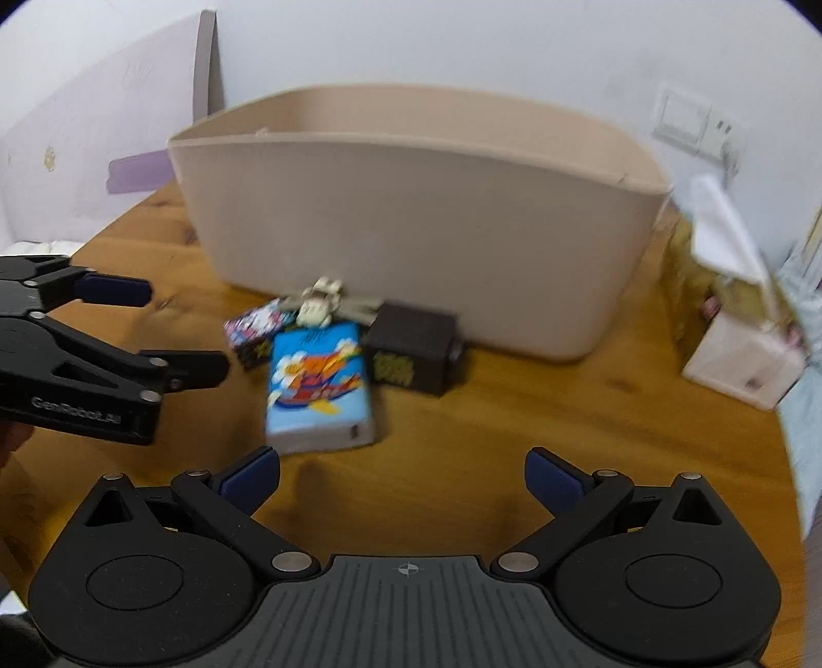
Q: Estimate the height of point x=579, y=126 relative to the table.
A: 10.7 cm.
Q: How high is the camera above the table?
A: 16.1 cm.
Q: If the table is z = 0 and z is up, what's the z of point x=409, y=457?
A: 0.0 cm.
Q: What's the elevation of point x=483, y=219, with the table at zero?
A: 9.0 cm.
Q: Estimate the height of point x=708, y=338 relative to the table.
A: 3.7 cm.
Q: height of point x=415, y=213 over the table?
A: 8.7 cm.
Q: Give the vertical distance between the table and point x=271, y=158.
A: 11.0 cm.
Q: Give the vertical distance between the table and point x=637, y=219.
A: 10.5 cm.
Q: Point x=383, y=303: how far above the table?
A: 3.3 cm.
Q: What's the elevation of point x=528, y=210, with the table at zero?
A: 9.8 cm.
